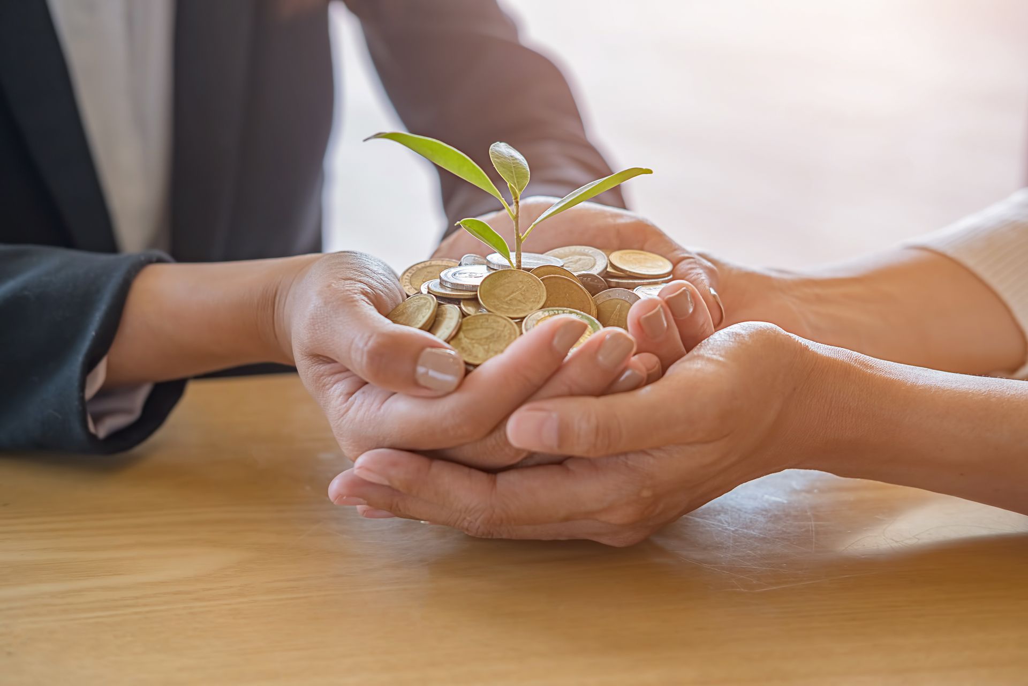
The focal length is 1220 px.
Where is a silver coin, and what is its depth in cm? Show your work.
Location: (526, 261)
Edge pixels: (485, 260), (564, 261)
Span in pixels = √((564 - 485)² + (261 - 260)²) = 79 px
Real span ≈ 2.7 cm
Distance from the camera = focal length × real span / span in pixels = 1220 × 2.7 / 79 = 41.7 cm
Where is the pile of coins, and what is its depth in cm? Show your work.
Location: (524, 295)
Edge pixels: (388, 314), (670, 275)
Span in pixels = √((670 - 388)² + (314 - 275)²) = 285 px
Real span ≈ 9.3 cm
Distance from the camera = focal length × real span / span in pixels = 1220 × 9.3 / 285 = 39.8 cm
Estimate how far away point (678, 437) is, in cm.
34.2
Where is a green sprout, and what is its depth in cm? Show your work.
Location: (514, 185)
Edge pixels: (366, 140), (652, 173)
Span in pixels = √((652 - 366)² + (173 - 140)²) = 288 px
Real span ≈ 9.2 cm
Distance from the camera = focal length × real span / span in pixels = 1220 × 9.2 / 288 = 39.0 cm
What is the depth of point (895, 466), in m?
0.384
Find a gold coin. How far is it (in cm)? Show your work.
Location: (557, 313)
Edge pixels: (526, 317), (603, 327)
Span in pixels = √((603 - 526)² + (327 - 317)²) = 78 px
Real span ≈ 2.4 cm
Distance from the camera = focal length × real span / span in pixels = 1220 × 2.4 / 78 = 37.5 cm
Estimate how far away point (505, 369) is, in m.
0.343
